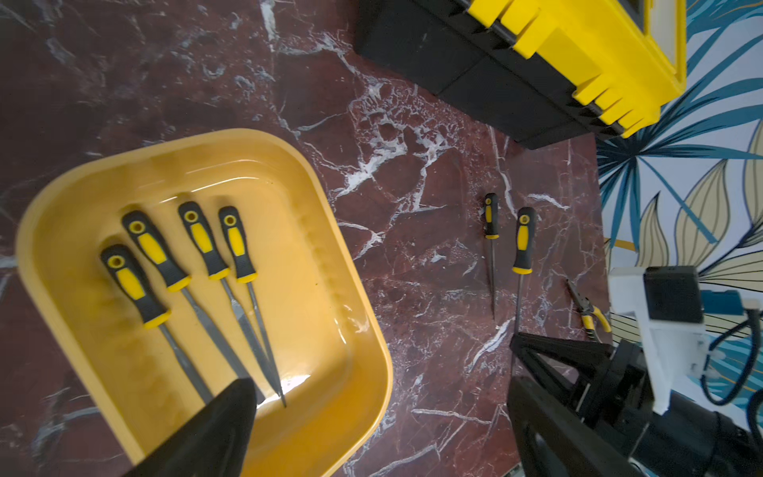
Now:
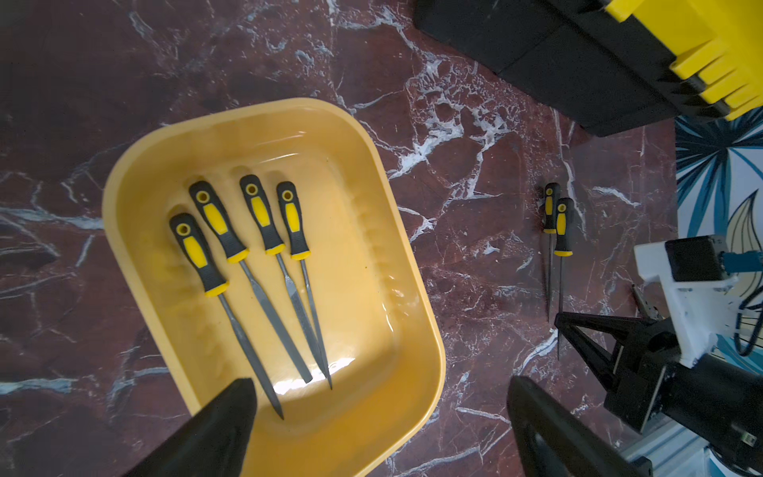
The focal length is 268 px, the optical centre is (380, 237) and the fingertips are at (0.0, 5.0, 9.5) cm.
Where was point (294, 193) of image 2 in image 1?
[237, 217]
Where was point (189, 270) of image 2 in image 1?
[124, 303]
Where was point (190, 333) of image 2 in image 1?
[125, 368]
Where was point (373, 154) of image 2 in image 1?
[312, 179]
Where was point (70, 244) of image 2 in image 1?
out of view
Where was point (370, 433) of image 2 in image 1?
[326, 444]
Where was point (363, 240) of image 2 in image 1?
[312, 258]
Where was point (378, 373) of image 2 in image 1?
[333, 385]
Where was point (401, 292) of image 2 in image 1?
[349, 306]
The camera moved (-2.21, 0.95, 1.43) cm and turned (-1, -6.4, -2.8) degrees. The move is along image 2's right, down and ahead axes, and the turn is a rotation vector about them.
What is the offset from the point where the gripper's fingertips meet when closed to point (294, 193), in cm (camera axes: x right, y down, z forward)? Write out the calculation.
Match in image 1: (237, 217)
Lens distortion: small
Corrected for the turn = (237, 217) rotated by (1, 6.4, 2.8) degrees = (274, 207)
Disparity in x = 274 - 294 = -20 px
Pixels from centre = 274 - 380 = -106 px
Depth = (focal length · move right - pixels from centre · move ahead) / disparity = (268 · (-2.21) - (-106) · 1.43) / (-20) = (-592.28 - (-151.58)) / (-20) = -440.7 / (-20) = 22.0 cm
Right of the camera ≈ -7.1 cm
Down from the camera ≈ -3.4 cm
From the fingertips = (right, down, depth) - fingertips = (-7.1, -3.4, 22.0) - (0.0, 5.0, 9.5) = (-7.1, -8.4, 12.5) cm
Would closing now pinch that exact spot? no
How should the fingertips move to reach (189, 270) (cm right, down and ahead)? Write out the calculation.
Match in image 1: (124, 303)
Lens distortion: small
Corrected for the turn = (124, 303) rotated by (1, 6.4, 2.8) degrees = (174, 282)
Disparity in x = 174 - 189 = -15 px
Pixels from centre = 174 - 380 = -206 px
Depth = (focal length · move right - pixels from centre · move ahead) / disparity = (268 · (-2.21) - (-206) · 1.43) / (-15) = (-592.28 - (-294.58)) / (-15) = -297.7 / (-15) = 19.8 cm
Right of the camera ≈ -14.2 cm
Down from the camera ≈ 2.3 cm
From the fingertips = (right, down, depth) - fingertips = (-14.2, 2.3, 19.8) - (0.0, 5.0, 9.5) = (-14.2, -2.7, 10.3) cm
Would closing now pinch that exact spot? no
